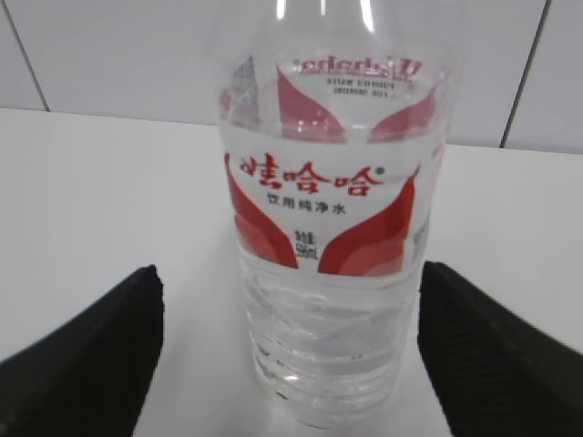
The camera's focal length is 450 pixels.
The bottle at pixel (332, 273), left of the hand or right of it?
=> In the photo, the bottle at pixel (332, 273) is found to the right of the gripper.
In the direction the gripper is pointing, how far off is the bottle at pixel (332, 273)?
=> Projected onto the approach axis, the distance from the fingertips to the bottle at pixel (332, 273) comes to 0.4 in.
